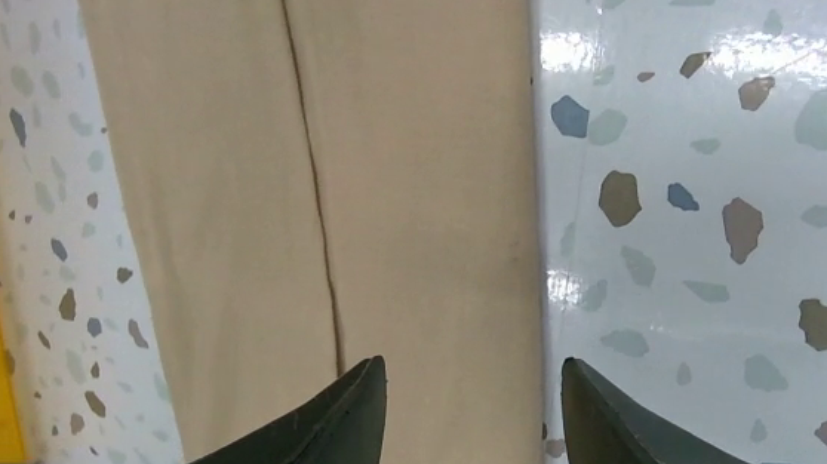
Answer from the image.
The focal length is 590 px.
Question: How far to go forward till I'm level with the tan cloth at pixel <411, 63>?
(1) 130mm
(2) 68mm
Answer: (1)

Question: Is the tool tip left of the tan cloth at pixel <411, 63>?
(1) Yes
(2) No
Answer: (2)

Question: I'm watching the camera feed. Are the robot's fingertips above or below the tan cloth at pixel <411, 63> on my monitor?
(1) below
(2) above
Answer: (1)

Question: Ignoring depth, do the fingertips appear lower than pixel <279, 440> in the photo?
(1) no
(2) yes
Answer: (1)

